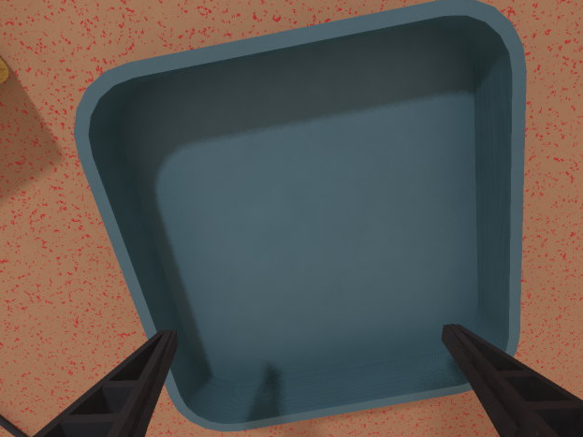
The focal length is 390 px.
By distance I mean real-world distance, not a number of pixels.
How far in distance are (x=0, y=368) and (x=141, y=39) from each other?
162mm

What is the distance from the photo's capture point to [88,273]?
165 mm

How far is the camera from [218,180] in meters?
0.15

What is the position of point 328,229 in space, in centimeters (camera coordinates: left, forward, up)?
(-1.5, 15.9, -0.5)

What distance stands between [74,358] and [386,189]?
0.16 m

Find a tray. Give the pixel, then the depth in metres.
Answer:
(317, 208), 0.155 metres

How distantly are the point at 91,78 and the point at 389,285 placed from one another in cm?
14.3

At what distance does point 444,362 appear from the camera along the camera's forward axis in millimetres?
171

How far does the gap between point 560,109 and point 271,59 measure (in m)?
0.11

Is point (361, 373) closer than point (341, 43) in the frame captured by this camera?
No

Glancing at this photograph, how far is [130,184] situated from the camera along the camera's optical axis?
0.474 feet

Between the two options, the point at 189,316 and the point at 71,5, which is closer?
the point at 71,5

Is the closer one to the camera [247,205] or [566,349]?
[247,205]

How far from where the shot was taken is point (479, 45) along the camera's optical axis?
12.7 cm

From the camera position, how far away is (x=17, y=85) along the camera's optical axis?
0.14 metres

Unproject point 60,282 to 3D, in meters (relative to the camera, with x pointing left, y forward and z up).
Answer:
(0.099, 0.165, -0.027)

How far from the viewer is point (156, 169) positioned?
14.7cm

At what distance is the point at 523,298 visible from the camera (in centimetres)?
17.8
